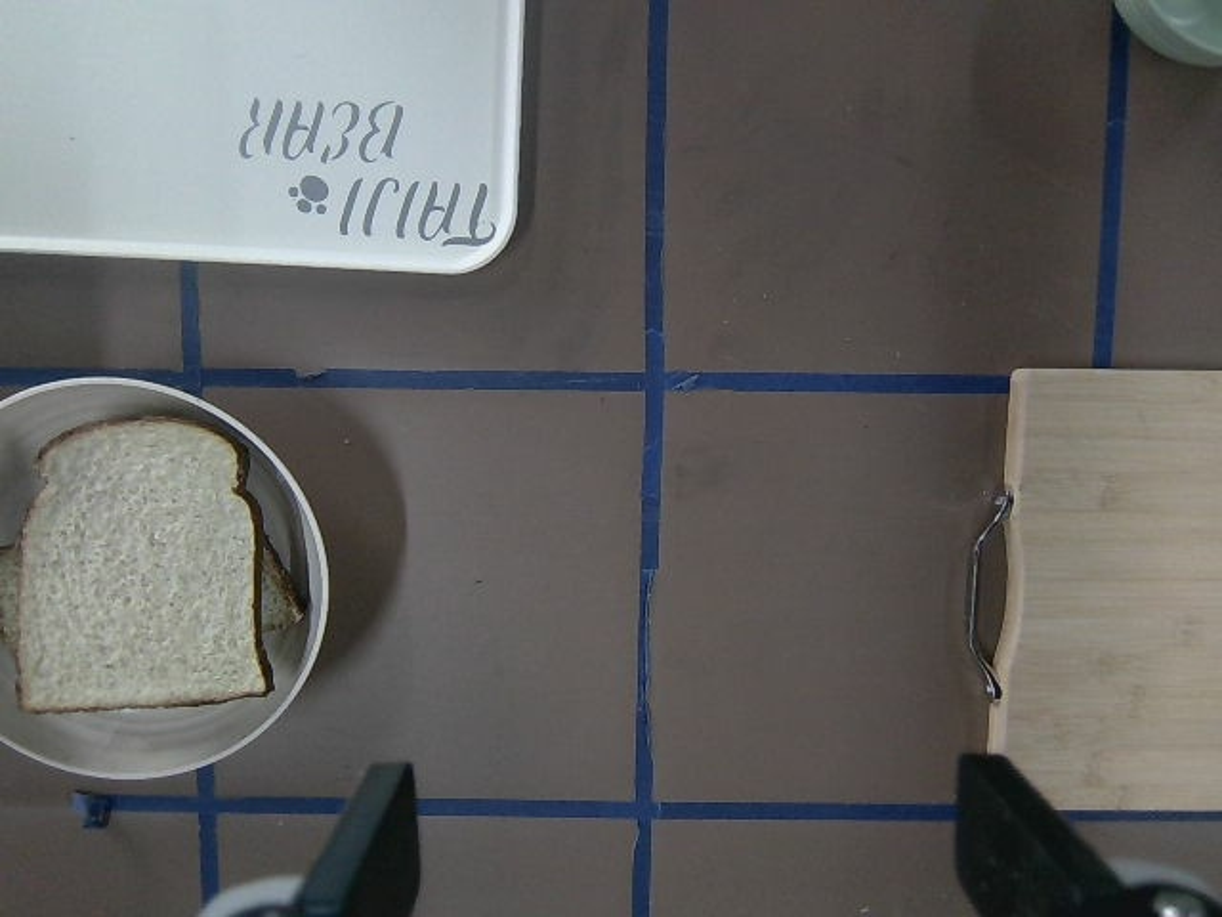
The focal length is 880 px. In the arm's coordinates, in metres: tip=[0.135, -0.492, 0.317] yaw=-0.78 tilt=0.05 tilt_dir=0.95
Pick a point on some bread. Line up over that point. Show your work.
Bread: pixel (138, 593)
Going straight down, the gripper lands at: (644, 538)
Gap right in the image ≈ -0.249 m
Gap up in the image ≈ -0.016 m
Image right, in the arm's axes = (cos(yaw), sin(yaw)) = (cos(-0.78), sin(-0.78)) = (0.711, -0.703)
Image up, in the arm's axes = (-sin(yaw), cos(yaw)) = (0.703, 0.711)
Move = gap right * image right + gap up * image up = -0.249 * (0.711, -0.703) + (-0.016) * (0.703, 0.711) = (-0.188, 0.164) m
New position = tip + move = (0.135, -0.492) + (-0.188, 0.164) = (-0.053, -0.328) m
Length of the move = sqrt((-0.188)^2 + 0.164^2) = 0.249 m
Already lined up (within 0.02 m)? 0.249 >= 0.02, so no
